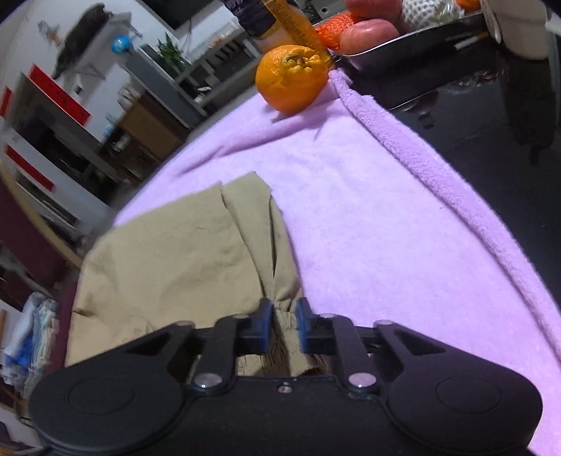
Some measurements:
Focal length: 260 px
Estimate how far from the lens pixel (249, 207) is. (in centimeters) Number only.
20.8
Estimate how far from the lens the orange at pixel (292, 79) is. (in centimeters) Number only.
25.5
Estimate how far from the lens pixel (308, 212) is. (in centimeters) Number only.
21.4
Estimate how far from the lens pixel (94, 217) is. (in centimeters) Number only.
299.5
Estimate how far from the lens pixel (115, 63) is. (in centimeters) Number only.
172.7
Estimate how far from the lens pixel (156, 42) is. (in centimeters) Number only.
168.5
